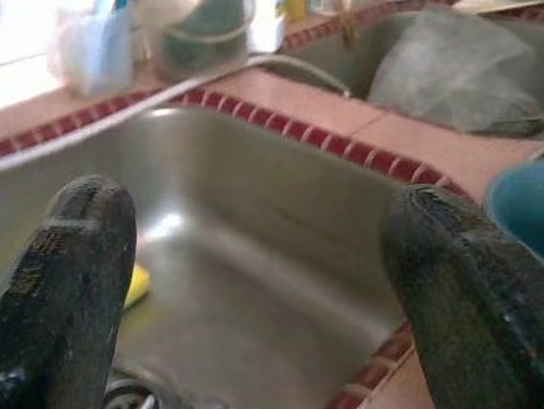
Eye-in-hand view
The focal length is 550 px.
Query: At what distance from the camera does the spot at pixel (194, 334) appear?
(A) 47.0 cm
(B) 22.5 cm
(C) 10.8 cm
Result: A
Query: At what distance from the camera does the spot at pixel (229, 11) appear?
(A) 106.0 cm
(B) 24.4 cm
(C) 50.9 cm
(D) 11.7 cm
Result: C
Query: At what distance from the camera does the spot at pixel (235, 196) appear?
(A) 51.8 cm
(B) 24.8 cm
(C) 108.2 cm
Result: A
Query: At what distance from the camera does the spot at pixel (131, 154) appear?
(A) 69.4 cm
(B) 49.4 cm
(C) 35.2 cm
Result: B
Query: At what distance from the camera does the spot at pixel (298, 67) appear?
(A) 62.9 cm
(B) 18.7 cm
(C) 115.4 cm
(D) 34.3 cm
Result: A
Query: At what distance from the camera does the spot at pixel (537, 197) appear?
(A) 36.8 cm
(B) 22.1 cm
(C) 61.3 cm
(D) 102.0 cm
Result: B
